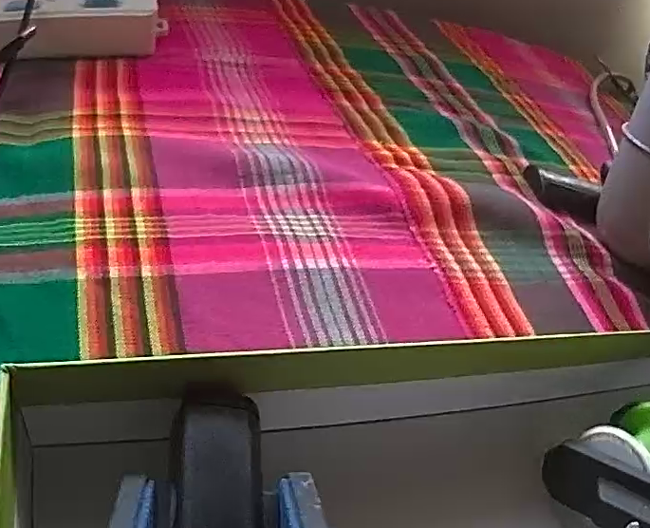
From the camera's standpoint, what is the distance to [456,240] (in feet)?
0.773

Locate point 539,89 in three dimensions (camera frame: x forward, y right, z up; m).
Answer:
(0.405, 0.163, 0.131)

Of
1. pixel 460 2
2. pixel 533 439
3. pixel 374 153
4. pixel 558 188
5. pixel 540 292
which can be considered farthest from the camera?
pixel 460 2

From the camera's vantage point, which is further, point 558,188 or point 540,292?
point 558,188

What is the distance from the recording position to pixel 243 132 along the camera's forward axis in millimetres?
249

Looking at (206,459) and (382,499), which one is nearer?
(206,459)

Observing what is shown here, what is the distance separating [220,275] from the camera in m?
0.184

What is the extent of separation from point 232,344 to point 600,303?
0.165m

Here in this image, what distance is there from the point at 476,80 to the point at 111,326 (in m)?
0.309

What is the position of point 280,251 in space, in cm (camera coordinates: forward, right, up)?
(19.8, -1.5, 0.4)

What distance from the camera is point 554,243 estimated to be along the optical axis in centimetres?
25.6

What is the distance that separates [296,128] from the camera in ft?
0.864

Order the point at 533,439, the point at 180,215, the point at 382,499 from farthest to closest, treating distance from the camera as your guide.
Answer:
1. the point at 180,215
2. the point at 533,439
3. the point at 382,499

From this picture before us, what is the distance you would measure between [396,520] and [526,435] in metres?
0.056

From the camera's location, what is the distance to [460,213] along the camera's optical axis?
0.243m

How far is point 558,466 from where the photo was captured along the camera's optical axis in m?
0.153

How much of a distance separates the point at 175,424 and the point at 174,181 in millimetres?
110

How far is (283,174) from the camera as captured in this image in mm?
231

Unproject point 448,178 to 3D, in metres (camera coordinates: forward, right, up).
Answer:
(0.268, 0.058, 0.040)

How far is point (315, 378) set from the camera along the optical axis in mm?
136

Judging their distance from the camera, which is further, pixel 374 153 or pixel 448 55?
pixel 448 55

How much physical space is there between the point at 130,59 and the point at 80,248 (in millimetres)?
143

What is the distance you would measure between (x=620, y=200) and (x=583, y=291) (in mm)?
48
